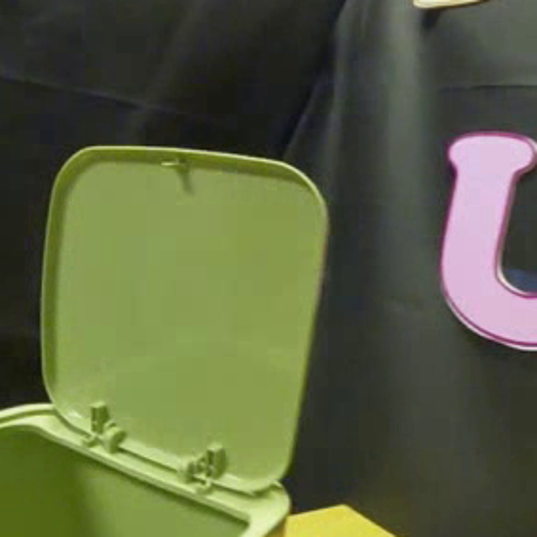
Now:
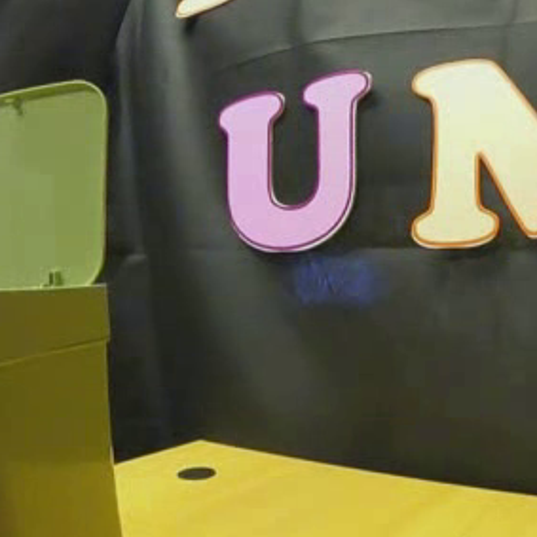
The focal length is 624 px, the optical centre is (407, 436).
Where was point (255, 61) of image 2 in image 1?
[508, 89]
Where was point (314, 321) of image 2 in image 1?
[511, 434]
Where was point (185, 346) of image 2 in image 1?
[353, 399]
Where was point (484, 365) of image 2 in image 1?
out of view
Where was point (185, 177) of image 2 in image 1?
[394, 207]
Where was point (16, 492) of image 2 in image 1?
out of view
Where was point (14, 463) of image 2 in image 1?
out of view
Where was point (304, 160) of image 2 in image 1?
out of view
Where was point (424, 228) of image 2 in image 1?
out of view
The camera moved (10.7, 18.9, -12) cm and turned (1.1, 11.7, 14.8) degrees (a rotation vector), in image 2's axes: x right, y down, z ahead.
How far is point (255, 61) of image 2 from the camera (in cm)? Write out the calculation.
Match in image 1: (508, 89)
Lens distortion: too large to triangulate
Depth by eye ≈ 82.1 cm
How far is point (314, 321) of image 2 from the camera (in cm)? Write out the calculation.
Match in image 1: (511, 434)
Lens distortion: too large to triangulate
Depth by eye ≈ 85.5 cm
